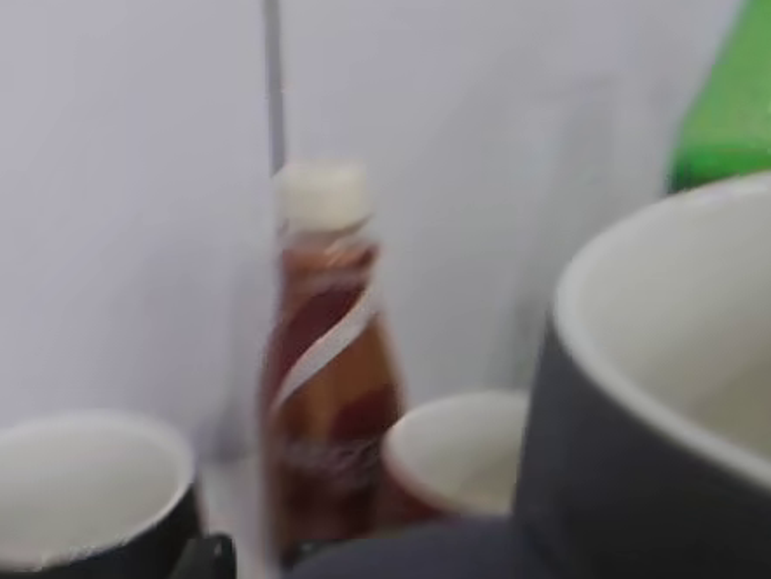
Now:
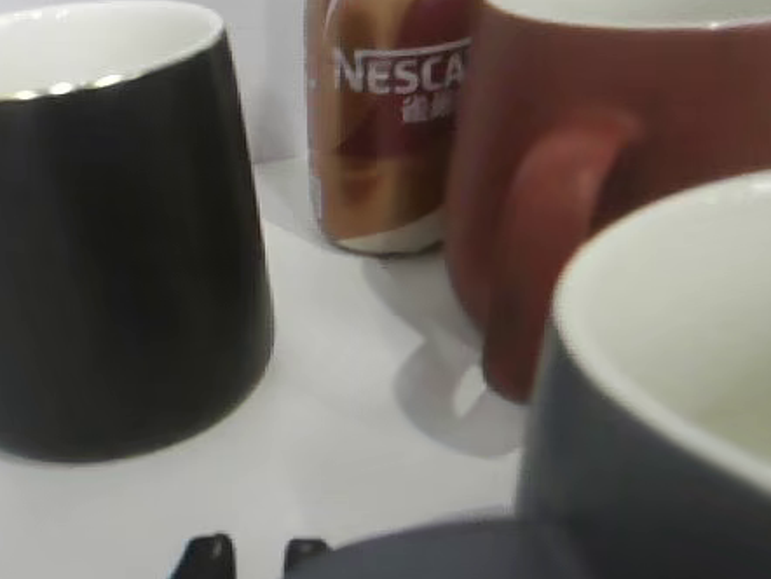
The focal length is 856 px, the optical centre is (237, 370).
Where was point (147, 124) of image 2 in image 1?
[131, 569]
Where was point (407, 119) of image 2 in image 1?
[336, 491]
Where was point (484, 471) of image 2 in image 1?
out of view
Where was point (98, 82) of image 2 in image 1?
[97, 546]
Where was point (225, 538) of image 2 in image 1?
on the gripper
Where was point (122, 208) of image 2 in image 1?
out of view
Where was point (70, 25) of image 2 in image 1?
[75, 427]
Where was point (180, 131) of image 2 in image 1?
[155, 567]
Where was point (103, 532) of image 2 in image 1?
out of view
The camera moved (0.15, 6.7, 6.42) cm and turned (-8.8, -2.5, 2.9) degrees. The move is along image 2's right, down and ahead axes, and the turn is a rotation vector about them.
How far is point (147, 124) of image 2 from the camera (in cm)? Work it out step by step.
Same point in image 1: (131, 569)
Lens distortion: small
Without the rotation = (131, 569) rotated by (8.8, 2.5, -2.9) degrees = (177, 438)
Parallax in y = 438 - 124 = 314 px
Pixels from centre = 438 - 370 = 68 px
Depth = (focal length * move down - pixels from centre * move ahead) / parallax = (856 * 6.7 - 68 * 6.42) / 314 = (5735.2 - 436.56) / 314 = 5298.64 / 314 = 16.9 cm
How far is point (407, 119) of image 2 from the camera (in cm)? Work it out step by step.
Same point in image 1: (336, 491)
Lens distortion: small
Without the rotation = (336, 491) rotated by (8.8, 2.5, -2.9) degrees = (376, 353)
Parallax in y = 353 - 119 = 234 px
Pixels from centre = 353 - 370 = -17 px
Depth = (focal length * move down - pixels from centre * move ahead) / parallax = (856 * 6.7 - (-17) * 6.42) / 234 = (5735.2 - (-109.14)) / 234 = 5844.34 / 234 = 25.0 cm
